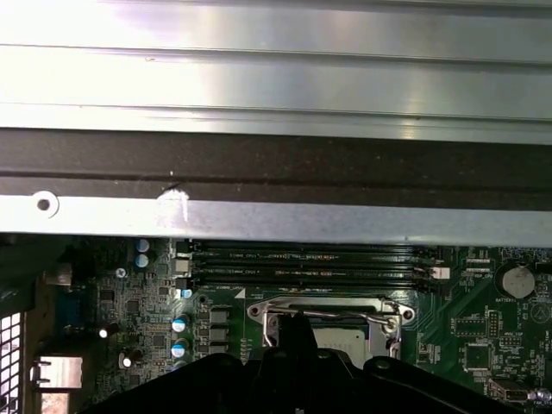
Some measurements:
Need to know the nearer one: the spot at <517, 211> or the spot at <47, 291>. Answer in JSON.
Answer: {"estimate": "spot at <517, 211>"}
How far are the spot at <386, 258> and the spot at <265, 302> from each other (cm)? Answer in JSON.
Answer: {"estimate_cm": 7.9}
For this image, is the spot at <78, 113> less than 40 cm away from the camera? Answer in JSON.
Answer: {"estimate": true}
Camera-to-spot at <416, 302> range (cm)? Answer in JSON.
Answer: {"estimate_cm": 21.0}
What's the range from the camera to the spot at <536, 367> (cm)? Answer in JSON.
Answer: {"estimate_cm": 21.1}
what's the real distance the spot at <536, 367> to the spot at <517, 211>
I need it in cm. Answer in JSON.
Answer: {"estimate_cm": 21.6}
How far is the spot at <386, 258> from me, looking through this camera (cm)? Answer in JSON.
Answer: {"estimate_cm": 20.8}
